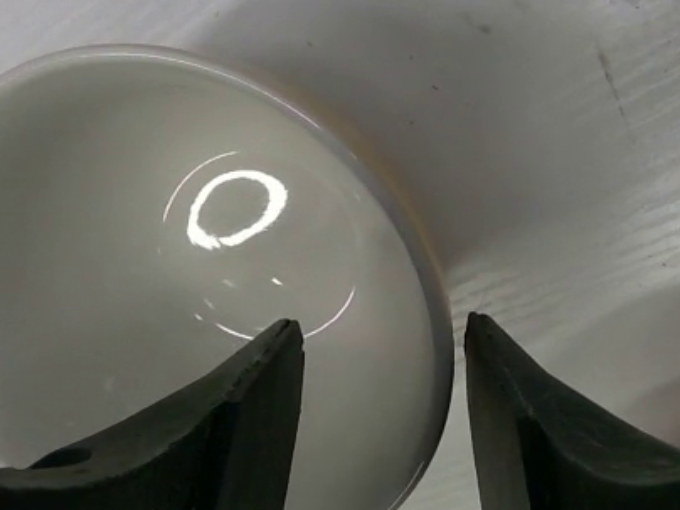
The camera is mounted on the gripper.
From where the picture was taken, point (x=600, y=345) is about 172 millimetres away.
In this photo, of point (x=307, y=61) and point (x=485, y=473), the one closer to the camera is point (x=485, y=473).
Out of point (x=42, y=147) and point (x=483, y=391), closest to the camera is point (x=483, y=391).
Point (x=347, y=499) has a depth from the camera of 142 millimetres.
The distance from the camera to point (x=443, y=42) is 154 millimetres.
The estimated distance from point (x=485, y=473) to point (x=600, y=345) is 85 millimetres.
